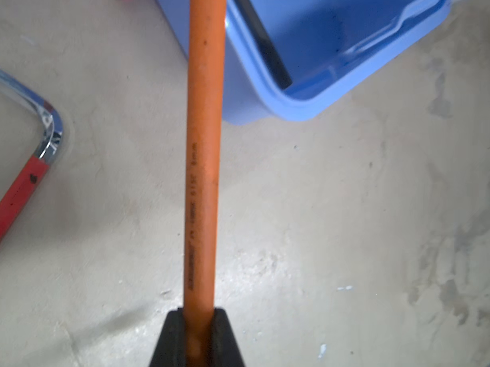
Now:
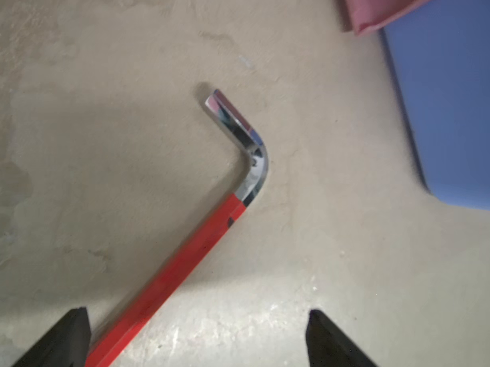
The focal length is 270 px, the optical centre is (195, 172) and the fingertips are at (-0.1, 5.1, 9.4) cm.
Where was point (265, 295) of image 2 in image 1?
[91, 233]
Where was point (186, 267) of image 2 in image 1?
[2, 225]
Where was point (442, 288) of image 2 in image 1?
[251, 194]
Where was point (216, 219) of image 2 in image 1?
[21, 179]
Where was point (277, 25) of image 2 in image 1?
[53, 4]
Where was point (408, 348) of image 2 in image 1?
[233, 246]
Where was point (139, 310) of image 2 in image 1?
out of view
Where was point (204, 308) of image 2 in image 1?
[35, 256]
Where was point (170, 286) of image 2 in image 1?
out of view
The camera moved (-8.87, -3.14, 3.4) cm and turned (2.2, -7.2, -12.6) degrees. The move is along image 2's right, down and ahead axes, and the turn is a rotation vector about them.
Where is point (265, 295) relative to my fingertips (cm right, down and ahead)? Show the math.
In image 1: (91, 233)
Lens distortion: small
Corrected for the turn = (91, 233) rotated by (-2.2, 7.2, 12.6) degrees = (116, 221)
Disparity in x = 116 - 265 = -149 px
Pixels from centre = 116 - 195 = -79 px
Depth = (focal length * move right - pixels from centre * move ahead) / disparity = (270 * (-8.87) - (-79) * 3.4) / (-149) = (-2394.9 - (-268.6)) / (-149) = -2126.3 / (-149) = 14.3 cm
Right of the camera ~ 3.7 cm
Down from the camera ~ 6.1 cm
Offset = (right, down, depth) - fingertips = (3.7, 6.1, 14.3) - (-0.1, 5.1, 9.4) = (3.8, 1.0, 4.9) cm
Between the fingers? no
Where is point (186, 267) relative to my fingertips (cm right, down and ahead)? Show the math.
In image 1: (2, 225)
Lens distortion: small
Corrected for the turn = (2, 225) rotated by (-2.2, 7.2, 12.6) degrees = (41, 194)
Disparity in x = 41 - 186 = -145 px
Pixels from centre = 41 - 195 = -154 px
Depth = (focal length * move right - pixels from centre * move ahead) / disparity = (270 * (-8.87) - (-154) * 3.4) / (-145) = (-2394.9 - (-523.6)) / (-145) = -1871.3 / (-145) = 12.9 cm
Right of the camera ~ -0.5 cm
Down from the camera ~ 4.2 cm
Offset = (right, down, depth) - fingertips = (-0.5, 4.2, 12.9) - (-0.1, 5.1, 9.4) = (-0.4, -0.9, 3.5) cm
Between the fingers? no
